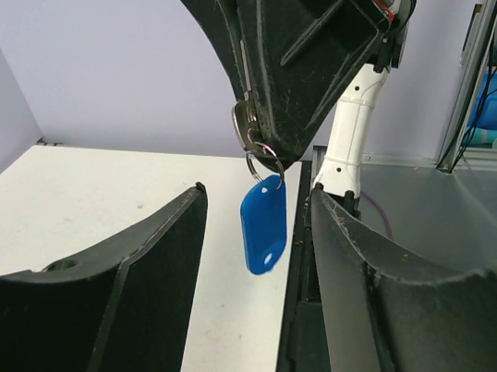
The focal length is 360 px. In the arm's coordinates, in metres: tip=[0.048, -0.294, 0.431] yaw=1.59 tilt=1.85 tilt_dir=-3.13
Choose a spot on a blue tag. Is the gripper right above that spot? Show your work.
Blue tag: pixel (263, 210)
Where the gripper would land: (256, 196)
Offset right in the picture ~ 0.004 m
Offset up in the picture ~ -0.021 m
Picture right, in the arm's axes = (cos(yaw), sin(yaw)) = (cos(1.59), sin(1.59)) = (-0.019, 1.000)
Picture up, in the arm's axes = (-sin(yaw), cos(yaw)) = (-1.000, -0.019)
Move = offset right * picture right + offset up * picture up = 0.004 * (-0.019, 1.000) + (-0.021) * (-1.000, -0.019) = (0.021, 0.004) m
New position = tip + move = (0.048, -0.294) + (0.021, 0.004) = (0.069, -0.290) m
Distance to move = sqrt(0.021**2 + 0.004**2) = 0.021 m
Lined up (within 0.02 m)? 0.021 >= 0.02, so no
